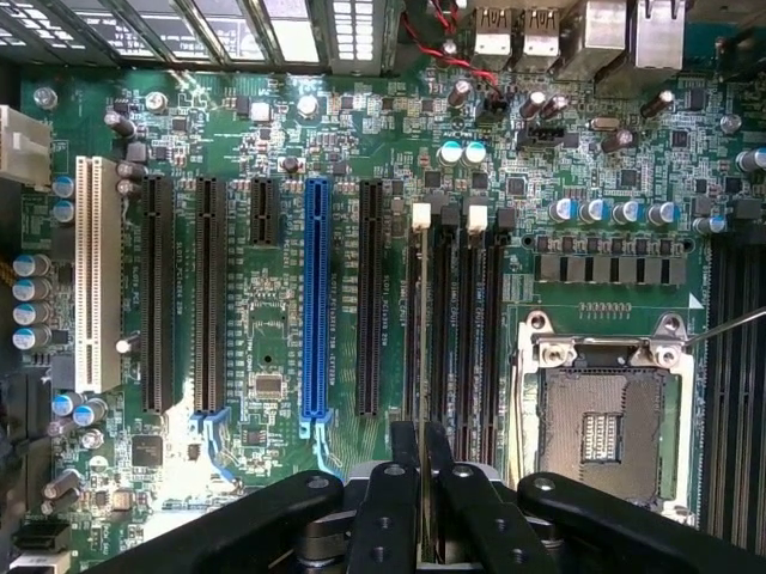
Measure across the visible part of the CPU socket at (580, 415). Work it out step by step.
Real span ≈ 7.6 cm
Edges: (509, 414), (691, 418)
Apparent span = √((691 − 509)² + (418 − 414)²) = 182 px
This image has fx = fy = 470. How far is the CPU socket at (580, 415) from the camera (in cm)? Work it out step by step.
Depth = focal length × real span ÷ apparent span = 470 × 7.6 ÷ 182 = 19.6 cm
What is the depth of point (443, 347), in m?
0.19
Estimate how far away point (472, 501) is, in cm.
9.4
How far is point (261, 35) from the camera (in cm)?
15.7
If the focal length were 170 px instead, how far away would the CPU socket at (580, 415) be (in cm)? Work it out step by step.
Depth = focal length × real span ÷ apparent span = 170 × 7.6 ÷ 182 = 7.1 cm
